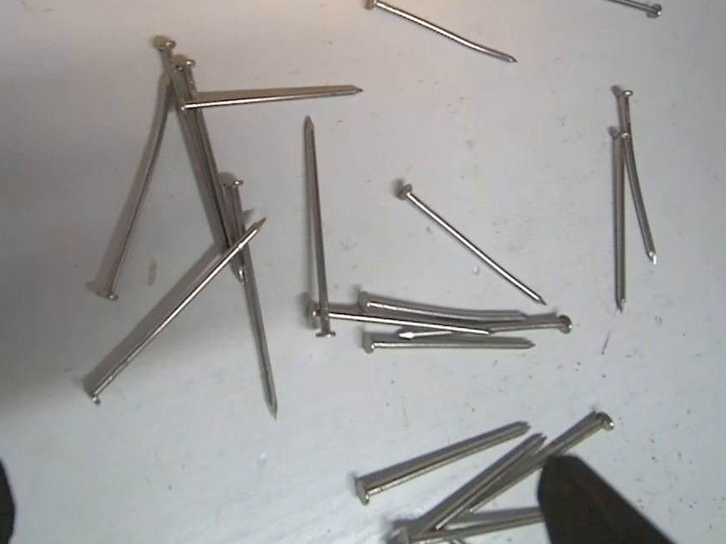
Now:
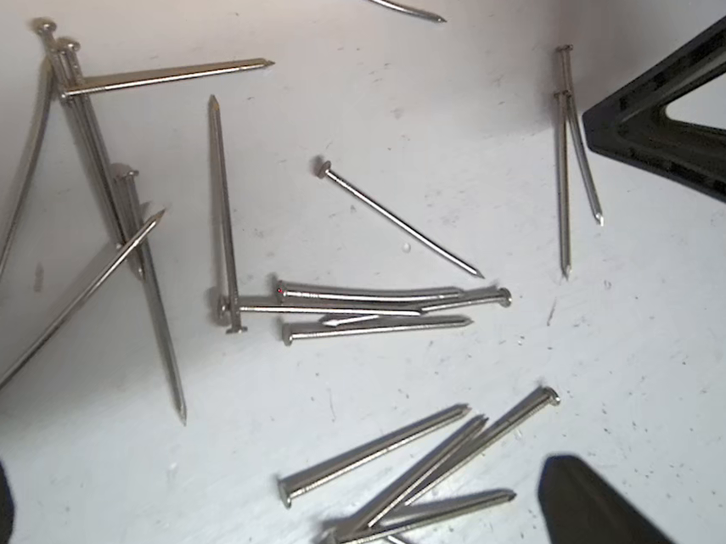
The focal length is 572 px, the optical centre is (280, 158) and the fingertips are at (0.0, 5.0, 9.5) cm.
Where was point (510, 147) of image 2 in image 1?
[572, 182]
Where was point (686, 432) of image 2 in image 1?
out of view
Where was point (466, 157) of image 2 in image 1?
[532, 189]
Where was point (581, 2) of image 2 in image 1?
[640, 51]
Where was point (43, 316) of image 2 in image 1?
[155, 307]
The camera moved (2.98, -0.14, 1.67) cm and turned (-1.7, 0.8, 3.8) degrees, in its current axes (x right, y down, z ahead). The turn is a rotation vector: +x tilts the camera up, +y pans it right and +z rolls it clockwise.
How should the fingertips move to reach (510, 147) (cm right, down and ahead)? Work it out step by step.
Same point in image 1: (572, 182)
Lens distortion: small
With the camera's turn undone = (572, 182) rotated by (1.7, -0.8, -3.8) degrees = (562, 146)
Disparity in x = 562 − 510 = 52 px
Pixels from centre = 562 − 280 = 282 px
Depth = (focal length × move right − pixels from centre × move ahead) / disparity = (572 × 2.98 − 282 × 1.67) / 52 = (1704.56 − 470.94) / 52 = 1233.62 / 52 = 23.7 cm
Right of the camera = (x − centre x) × depth / focal length = (510 − 280) × 23.7 / 572 = 9.5 cm
Down from the camera = (y − centre y) × depth / focal length = (147 − 158) × 23.7 / 572 = -0.5 cm
From the fingertips = (right, down, depth) − fingertips = (9.5, -0.5, 23.7) − (0.0, 5.0, 9.5) = (9.5, -5.5, 14.2) cm
Would closing now pinch that exact spot? no
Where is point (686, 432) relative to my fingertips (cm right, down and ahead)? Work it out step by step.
Same point in image 1: out of view, so can't triangulate
Depth ≈ 23.4 cm
Right of the camera ≈ 16.7 cm
Down from the camera ≈ 10.6 cm
From the fingertips = (right, down, depth) − fingertips = (16.7, 10.6, 23.4) − (0.0, 5.0, 9.5) = (16.7, 5.6, 13.9) cm
Would closing now pinch that exact spot? no
